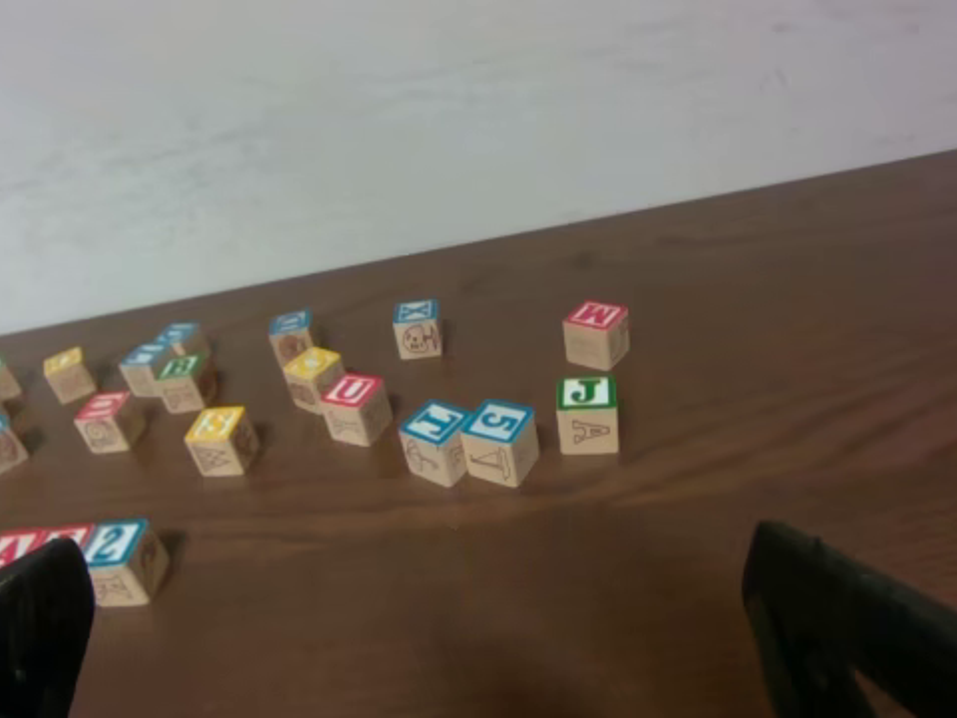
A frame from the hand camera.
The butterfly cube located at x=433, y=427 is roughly 1.3 in across.
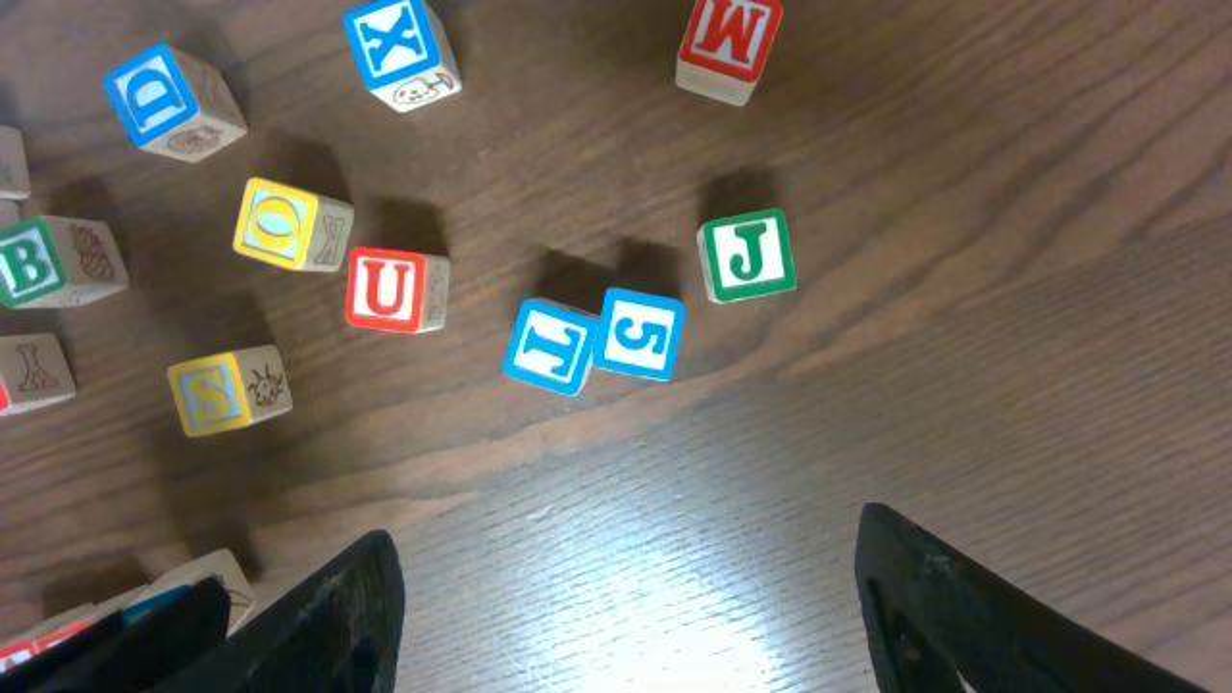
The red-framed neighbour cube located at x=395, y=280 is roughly 1.5 in across.
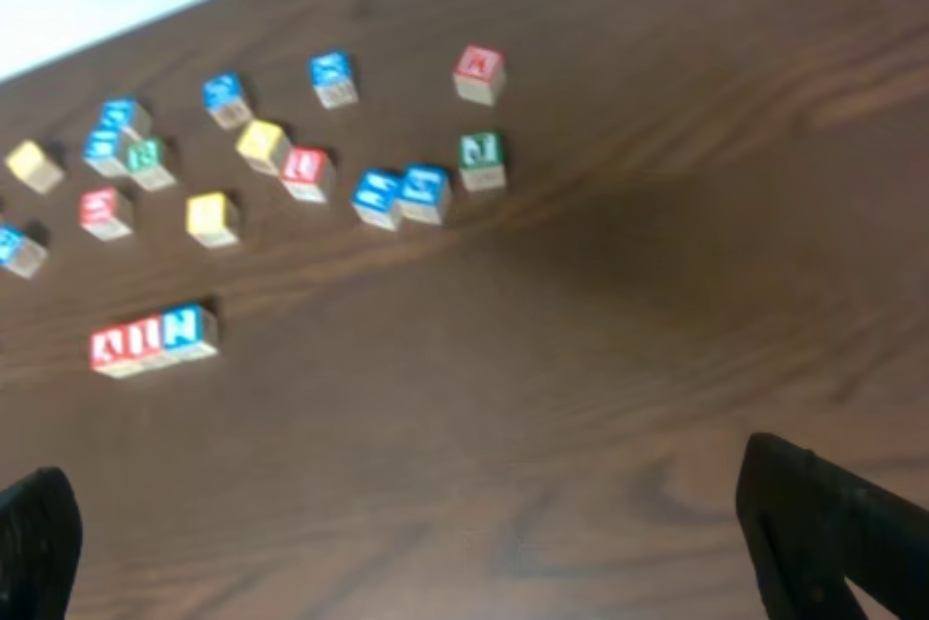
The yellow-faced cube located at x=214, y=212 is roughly 1.5 in across.
